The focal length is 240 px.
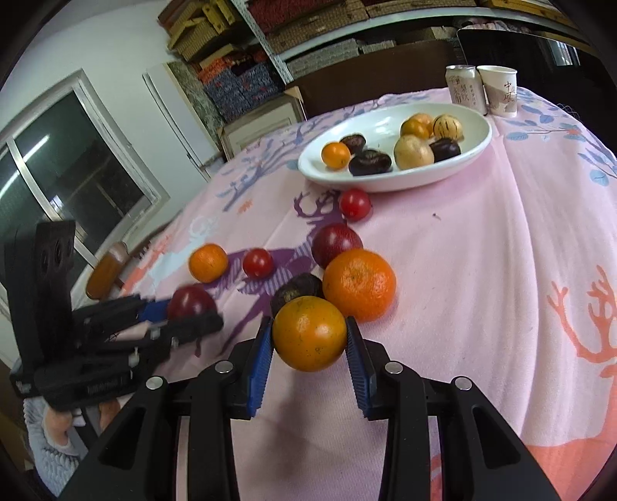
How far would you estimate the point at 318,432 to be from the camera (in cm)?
10.9

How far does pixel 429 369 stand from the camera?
0.108m

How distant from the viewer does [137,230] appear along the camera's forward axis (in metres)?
1.068

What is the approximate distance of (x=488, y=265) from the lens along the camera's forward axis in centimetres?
12.8

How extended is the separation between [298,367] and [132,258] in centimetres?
123.7

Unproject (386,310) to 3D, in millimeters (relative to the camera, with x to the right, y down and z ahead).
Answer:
(45, 28, 133)

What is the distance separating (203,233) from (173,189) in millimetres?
1140

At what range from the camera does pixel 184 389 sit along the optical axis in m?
0.068

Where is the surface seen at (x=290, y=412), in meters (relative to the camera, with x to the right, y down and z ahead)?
(-0.012, 0.092, 0.125)

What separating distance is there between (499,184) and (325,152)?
20.9 cm

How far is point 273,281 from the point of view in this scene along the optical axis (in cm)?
21.4

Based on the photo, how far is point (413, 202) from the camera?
7.94 inches

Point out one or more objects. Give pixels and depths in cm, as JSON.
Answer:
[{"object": "dark wrinkled fruit", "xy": [294, 290], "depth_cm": 16.5}, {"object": "dark red plum", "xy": [336, 243], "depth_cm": 16.5}, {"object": "white plate", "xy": [476, 152], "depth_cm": 15.7}, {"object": "can", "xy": [465, 89], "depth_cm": 23.6}, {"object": "cherry tomato", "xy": [355, 204], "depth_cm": 20.3}, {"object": "pink tablecloth", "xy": [481, 269], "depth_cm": 12.8}]

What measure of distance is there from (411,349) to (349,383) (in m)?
0.041

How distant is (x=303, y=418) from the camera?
0.390 ft

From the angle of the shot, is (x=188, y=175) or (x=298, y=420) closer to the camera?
(x=298, y=420)

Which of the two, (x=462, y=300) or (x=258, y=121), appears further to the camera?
(x=258, y=121)

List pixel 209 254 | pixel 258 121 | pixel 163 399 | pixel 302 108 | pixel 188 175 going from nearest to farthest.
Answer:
pixel 163 399 < pixel 209 254 < pixel 302 108 < pixel 258 121 < pixel 188 175
